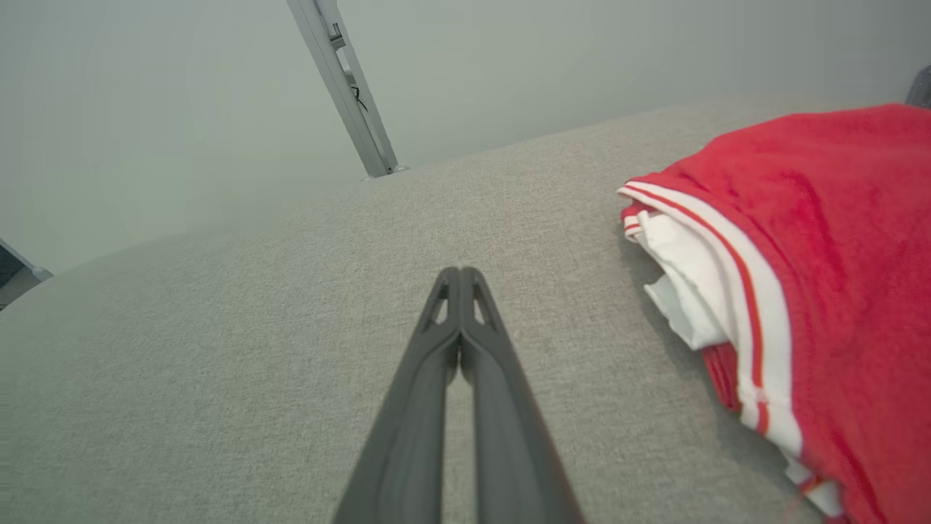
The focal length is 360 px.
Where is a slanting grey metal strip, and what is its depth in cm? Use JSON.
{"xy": [349, 95], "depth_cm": 63.4}
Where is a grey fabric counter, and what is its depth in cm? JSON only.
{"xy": [204, 350], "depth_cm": 24.3}
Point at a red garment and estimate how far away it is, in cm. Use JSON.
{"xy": [837, 239], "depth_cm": 12.4}
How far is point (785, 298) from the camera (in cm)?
12.0
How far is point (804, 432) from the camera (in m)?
0.108
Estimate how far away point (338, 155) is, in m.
0.693
